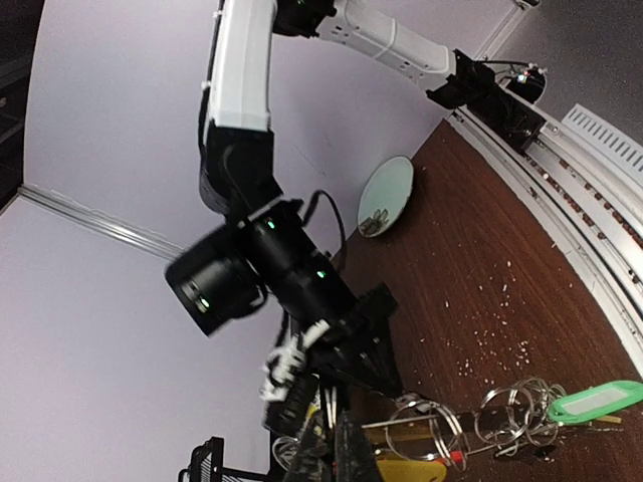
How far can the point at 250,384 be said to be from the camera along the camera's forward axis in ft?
2.61

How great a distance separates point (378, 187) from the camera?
0.78 metres

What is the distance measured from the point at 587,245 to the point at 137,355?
0.87 metres

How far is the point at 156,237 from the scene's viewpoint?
0.89 meters

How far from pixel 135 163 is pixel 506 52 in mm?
872

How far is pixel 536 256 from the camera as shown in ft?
1.21

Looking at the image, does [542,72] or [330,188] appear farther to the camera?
[330,188]

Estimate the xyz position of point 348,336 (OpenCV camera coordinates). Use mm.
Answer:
(13, 69, 264)

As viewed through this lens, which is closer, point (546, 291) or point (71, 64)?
point (546, 291)

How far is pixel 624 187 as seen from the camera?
0.903 ft

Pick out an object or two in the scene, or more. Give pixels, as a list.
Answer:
- green tag (599, 400)
- yellow tag (414, 468)

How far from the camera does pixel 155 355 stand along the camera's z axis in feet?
2.31

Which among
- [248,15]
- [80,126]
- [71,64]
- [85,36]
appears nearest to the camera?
[248,15]

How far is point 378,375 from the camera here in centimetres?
28.4

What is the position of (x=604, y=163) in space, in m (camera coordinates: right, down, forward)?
(0.328, -0.105, 0.305)

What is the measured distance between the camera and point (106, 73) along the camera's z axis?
0.56m

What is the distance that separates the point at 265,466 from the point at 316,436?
0.75m

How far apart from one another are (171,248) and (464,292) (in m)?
0.80
